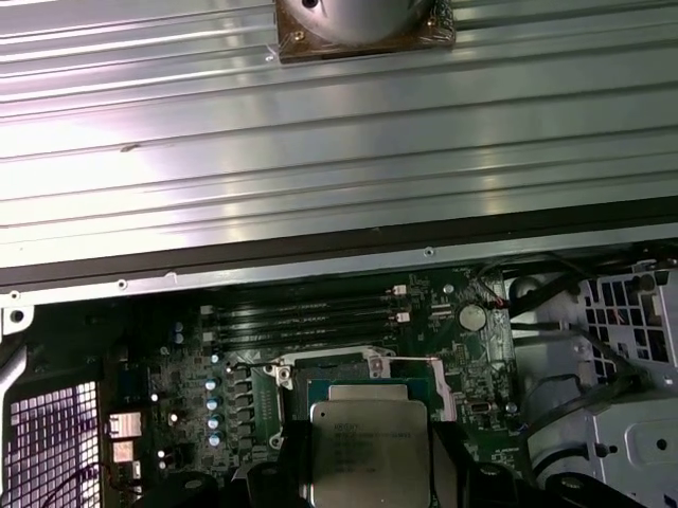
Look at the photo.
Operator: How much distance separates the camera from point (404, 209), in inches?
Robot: 14.5 in.
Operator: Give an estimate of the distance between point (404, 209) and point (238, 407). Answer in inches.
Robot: 8.4 in.
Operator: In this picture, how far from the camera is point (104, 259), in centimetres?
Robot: 18.8 cm.
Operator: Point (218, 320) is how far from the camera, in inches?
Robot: 12.8 in.
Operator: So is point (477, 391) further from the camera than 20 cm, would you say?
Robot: Yes.
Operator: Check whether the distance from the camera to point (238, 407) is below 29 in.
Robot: Yes.
